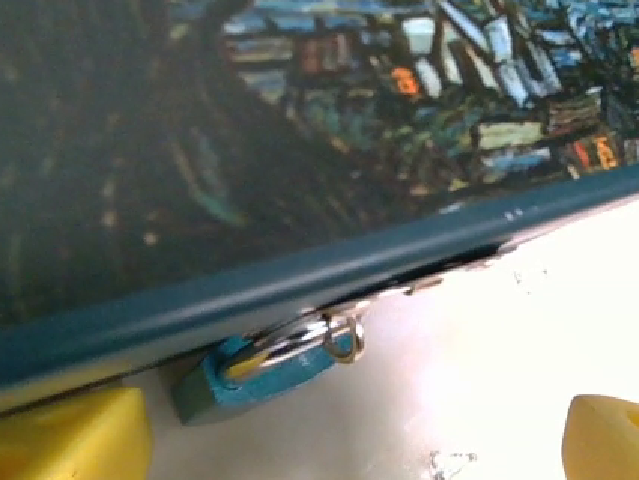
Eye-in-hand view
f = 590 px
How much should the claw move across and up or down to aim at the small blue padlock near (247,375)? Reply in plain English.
The planar move that aligns the end effector with the small blue padlock near (247,375) is 1.7 cm left and 0.8 cm up.

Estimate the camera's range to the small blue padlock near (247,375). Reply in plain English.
The range from the camera to the small blue padlock near (247,375) is 9.2 cm.

